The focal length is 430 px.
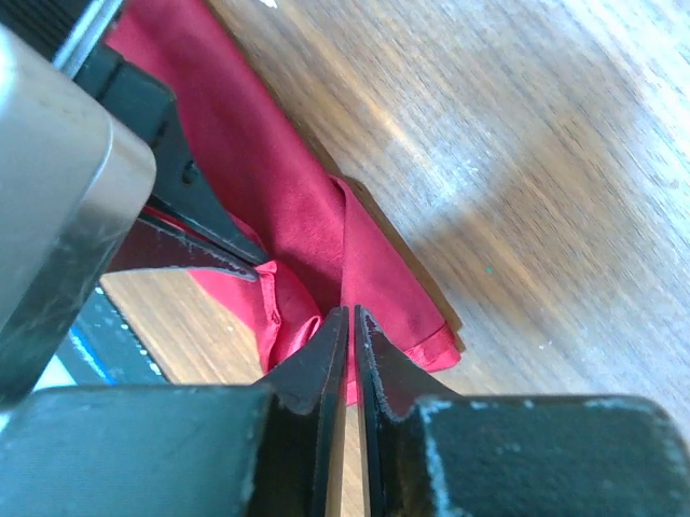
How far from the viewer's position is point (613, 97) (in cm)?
12.7

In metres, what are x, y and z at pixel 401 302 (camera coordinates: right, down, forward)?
(0.020, 0.015, 0.176)

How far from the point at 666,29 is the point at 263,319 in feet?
0.597

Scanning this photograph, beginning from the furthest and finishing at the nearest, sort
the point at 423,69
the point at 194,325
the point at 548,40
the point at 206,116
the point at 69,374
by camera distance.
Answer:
the point at 69,374 > the point at 194,325 > the point at 206,116 > the point at 423,69 > the point at 548,40

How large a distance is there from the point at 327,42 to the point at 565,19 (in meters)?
0.084

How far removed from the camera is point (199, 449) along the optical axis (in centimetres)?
3.7

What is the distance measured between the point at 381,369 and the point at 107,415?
0.212 ft

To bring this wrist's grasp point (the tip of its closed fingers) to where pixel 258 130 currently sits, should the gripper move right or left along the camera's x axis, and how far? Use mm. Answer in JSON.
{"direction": "left", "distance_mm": 40}

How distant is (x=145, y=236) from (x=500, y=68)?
12.7 centimetres

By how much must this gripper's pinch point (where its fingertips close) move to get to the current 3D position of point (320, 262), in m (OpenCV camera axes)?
(-0.014, -0.019, 0.044)

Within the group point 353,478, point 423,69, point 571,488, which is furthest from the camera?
point 353,478

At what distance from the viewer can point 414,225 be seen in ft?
0.565

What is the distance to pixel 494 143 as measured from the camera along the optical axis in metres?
0.148

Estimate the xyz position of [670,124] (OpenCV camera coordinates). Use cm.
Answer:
(9.3, -4.2, 12.3)

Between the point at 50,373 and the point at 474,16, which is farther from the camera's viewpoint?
the point at 50,373

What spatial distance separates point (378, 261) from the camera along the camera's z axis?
17.5cm

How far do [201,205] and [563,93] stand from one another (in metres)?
0.125

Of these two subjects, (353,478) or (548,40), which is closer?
(548,40)

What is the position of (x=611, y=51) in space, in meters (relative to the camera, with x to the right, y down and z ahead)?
(0.076, -0.063, 0.124)

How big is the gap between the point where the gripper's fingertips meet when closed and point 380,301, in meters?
0.030

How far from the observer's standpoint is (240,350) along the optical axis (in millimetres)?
250

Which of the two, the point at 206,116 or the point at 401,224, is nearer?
the point at 401,224

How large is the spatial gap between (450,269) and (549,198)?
0.046 m

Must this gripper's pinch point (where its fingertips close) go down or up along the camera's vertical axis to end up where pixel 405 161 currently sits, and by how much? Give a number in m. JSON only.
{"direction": "up", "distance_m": 0.058}

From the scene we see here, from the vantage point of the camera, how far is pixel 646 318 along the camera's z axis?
144 millimetres

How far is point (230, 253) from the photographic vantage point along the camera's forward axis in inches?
6.94

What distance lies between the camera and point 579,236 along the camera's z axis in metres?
0.145
